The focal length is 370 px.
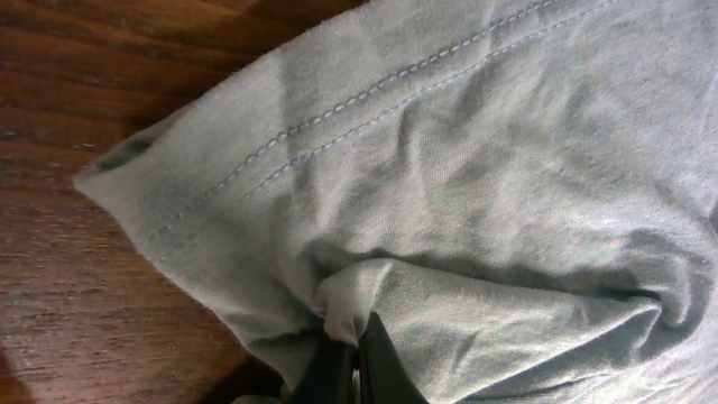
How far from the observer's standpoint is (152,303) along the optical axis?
0.084 metres

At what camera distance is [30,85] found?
0.066m

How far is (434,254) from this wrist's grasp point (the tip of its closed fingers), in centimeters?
3.5

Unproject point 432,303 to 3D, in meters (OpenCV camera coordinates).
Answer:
(0.022, 0.031, 0.111)

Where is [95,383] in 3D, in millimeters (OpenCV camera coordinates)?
(-61, 42, 84)

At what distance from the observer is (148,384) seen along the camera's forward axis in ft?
0.292

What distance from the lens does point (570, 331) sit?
0.135 meters

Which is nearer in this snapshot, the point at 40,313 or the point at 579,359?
the point at 40,313

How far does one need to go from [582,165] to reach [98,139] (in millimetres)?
140

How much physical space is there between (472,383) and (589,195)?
3.05 inches

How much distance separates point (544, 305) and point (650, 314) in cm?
6.3

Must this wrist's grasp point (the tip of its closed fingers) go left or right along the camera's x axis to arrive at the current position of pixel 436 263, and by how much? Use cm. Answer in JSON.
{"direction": "right", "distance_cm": 2.5}

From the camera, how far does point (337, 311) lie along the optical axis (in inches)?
3.62

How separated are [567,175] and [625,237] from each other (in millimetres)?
43

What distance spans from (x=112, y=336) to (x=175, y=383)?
20 millimetres

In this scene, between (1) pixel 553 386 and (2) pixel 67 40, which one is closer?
(2) pixel 67 40

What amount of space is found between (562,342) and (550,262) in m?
0.033

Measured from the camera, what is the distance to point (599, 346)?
148mm

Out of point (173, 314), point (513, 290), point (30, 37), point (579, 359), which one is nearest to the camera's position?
point (30, 37)

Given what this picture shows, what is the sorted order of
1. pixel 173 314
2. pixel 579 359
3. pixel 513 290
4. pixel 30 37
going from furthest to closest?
pixel 579 359 > pixel 513 290 > pixel 173 314 > pixel 30 37

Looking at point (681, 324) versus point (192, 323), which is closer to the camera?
point (192, 323)

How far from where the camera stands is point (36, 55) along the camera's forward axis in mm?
65

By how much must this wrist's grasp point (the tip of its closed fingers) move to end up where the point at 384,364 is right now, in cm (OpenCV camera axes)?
(0.5, -0.5, -2.9)

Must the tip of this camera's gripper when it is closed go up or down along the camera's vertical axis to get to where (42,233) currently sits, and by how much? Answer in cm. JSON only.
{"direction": "up", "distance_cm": 2.7}

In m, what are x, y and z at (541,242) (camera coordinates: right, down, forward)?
(0.063, 0.014, 0.126)

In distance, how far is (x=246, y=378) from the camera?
0.099 metres

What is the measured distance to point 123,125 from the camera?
0.073 meters
